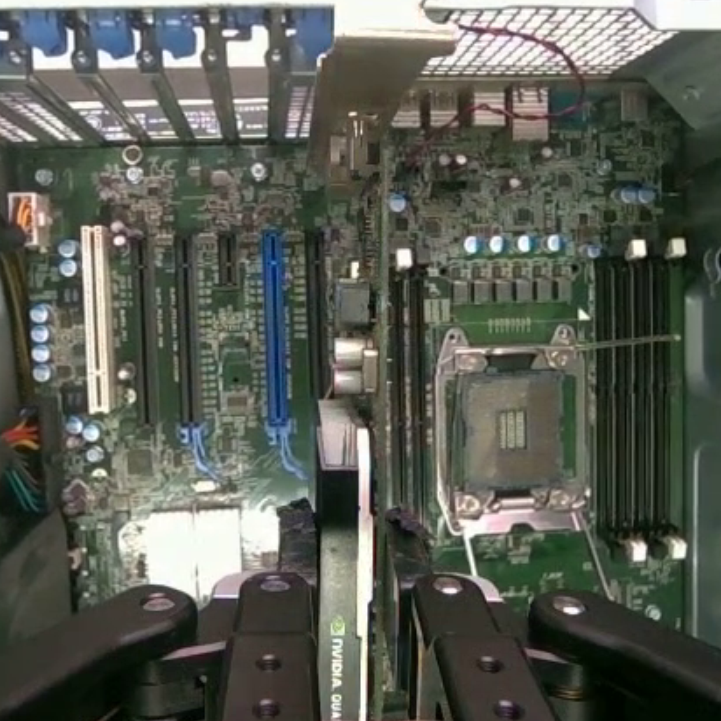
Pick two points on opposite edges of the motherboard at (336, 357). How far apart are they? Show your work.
Physical size ≈ 31.5 cm
Edge pixels: (33, 359), (679, 355)
Apparent size = √((679 - 33)² + (359 - 355)²) = 646 px
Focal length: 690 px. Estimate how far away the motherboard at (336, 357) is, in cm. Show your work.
Depth = focal length · physical size / apparent size = 690 · 31.5 / 646 = 33.6 cm
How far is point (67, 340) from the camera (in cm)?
32.3
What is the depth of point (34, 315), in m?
0.316
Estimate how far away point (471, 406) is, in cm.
33.9
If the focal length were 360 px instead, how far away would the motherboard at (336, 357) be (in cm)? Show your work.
Depth = focal length · physical size / apparent size = 360 · 31.5 / 646 = 17.6 cm
